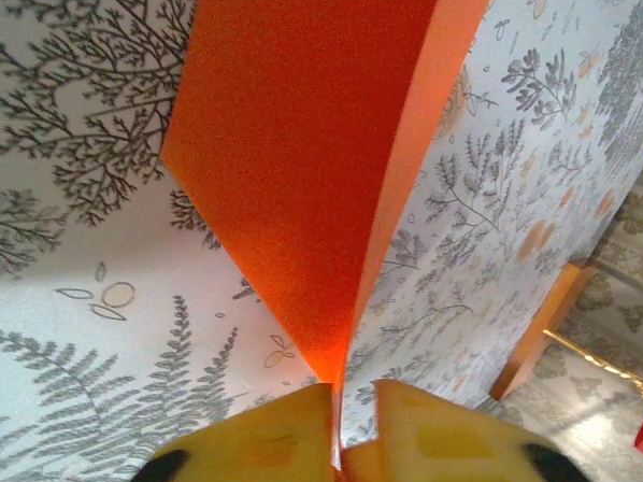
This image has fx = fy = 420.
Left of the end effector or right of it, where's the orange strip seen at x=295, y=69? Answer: I'd say left.
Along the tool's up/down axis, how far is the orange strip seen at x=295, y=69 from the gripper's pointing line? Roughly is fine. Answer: I'd say 0.07 m up.
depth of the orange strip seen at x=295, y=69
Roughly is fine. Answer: About 0.07 m.
